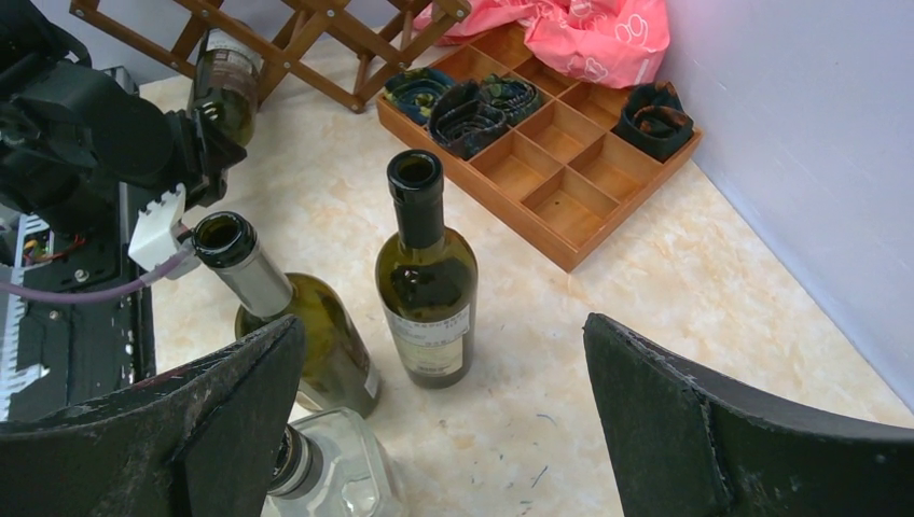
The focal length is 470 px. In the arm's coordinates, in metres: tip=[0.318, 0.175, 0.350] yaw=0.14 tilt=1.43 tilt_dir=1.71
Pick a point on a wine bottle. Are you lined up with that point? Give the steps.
Wine bottle: at (427, 269)
Spot straight below the gripper: (441, 475)
Error right in the picture ≈ -0.013 m
Error up in the picture ≈ 0.097 m
Picture right, in the arm's axes = (cos(yaw), sin(yaw)) = (cos(0.14), sin(0.14)) = (0.990, 0.140)
Picture up, in the arm's axes = (-sin(yaw), cos(yaw)) = (-0.140, 0.990)
Move = error right * picture right + error up * picture up = -0.013 * (0.990, 0.140) + 0.097 * (-0.140, 0.990) = (-0.026, 0.094) m
Target = tip + move = (0.318, 0.175) + (-0.026, 0.094) = (0.292, 0.269) m
Distance to move = sqrt((-0.026)^2 + 0.094^2) = 0.098 m
Lined up (within 0.02 m)? 0.098 >= 0.02, so no
